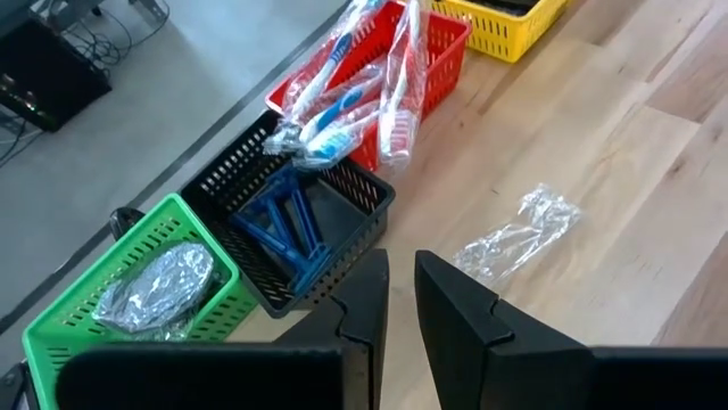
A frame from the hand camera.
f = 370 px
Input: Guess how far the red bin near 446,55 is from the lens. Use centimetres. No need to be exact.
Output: 29
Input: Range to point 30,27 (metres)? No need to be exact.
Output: 1.91
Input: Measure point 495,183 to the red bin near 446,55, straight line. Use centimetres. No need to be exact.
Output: 11
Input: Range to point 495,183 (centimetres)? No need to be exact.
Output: 29
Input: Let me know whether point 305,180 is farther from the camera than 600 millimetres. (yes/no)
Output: no
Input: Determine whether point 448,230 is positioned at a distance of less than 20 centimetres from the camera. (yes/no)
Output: no
